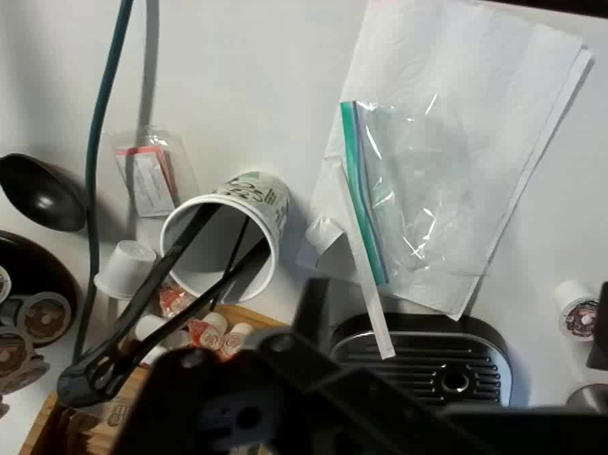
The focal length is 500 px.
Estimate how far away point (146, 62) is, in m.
0.440
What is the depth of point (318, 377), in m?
0.101
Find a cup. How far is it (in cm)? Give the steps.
Position in the image: (119, 279)
Edge pixels: (108, 295), (142, 244)
Size in the image = sqrt((142 - 108)^2 + (295 - 244)^2) = 61 px
True size ≈ 5.9 cm
Distance from the camera = focal length * true size / size in the image = 500 * 5.9 / 61 = 48.4 cm
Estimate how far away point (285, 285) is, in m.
0.530
